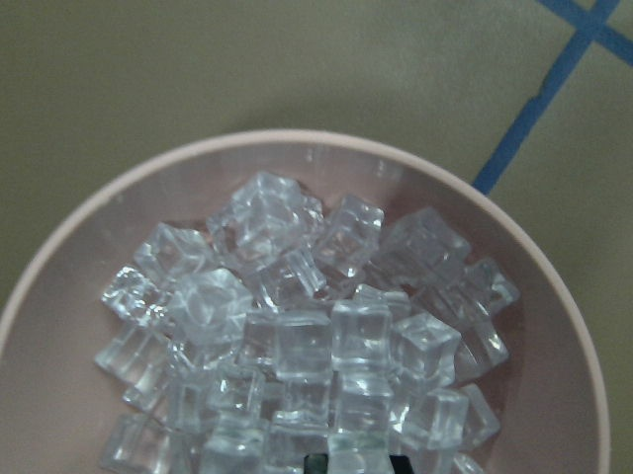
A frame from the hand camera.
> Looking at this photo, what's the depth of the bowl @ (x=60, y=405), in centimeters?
17.9
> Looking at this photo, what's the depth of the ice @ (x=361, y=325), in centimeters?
17.8
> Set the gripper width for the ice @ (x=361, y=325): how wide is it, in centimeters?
2.1
